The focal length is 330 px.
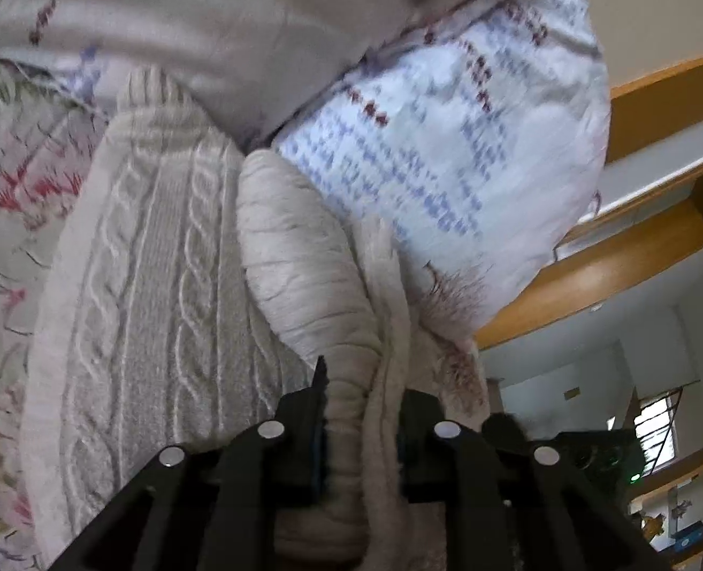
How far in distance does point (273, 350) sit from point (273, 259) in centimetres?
3.7

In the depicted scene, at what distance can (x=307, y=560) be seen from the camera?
0.234ft

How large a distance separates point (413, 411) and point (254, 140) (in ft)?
0.604

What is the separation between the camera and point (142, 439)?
69 mm

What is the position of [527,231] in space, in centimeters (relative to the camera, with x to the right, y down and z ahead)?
(18.6, -5.8, 31.0)

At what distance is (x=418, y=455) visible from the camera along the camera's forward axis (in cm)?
7.8

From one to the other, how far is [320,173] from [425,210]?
0.283ft

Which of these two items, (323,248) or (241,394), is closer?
(241,394)

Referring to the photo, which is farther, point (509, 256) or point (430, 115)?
point (509, 256)

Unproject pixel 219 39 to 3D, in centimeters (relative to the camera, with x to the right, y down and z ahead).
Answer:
(-6.4, -11.7, 11.5)

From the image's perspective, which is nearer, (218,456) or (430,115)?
(218,456)

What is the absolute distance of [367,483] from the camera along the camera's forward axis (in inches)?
3.45

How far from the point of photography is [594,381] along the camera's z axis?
12.385ft

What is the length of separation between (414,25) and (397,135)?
85 mm

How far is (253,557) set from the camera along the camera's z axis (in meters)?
0.041

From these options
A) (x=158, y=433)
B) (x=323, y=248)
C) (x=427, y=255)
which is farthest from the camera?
(x=427, y=255)

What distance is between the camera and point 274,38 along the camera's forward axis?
13.1cm

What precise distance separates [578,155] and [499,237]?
0.489 ft

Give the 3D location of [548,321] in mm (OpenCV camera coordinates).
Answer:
(976, 178, 1421)

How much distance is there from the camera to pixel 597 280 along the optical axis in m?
1.307

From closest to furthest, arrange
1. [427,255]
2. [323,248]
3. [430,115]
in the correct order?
[323,248] < [430,115] < [427,255]

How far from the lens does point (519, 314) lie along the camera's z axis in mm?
1519

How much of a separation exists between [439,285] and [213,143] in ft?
0.763
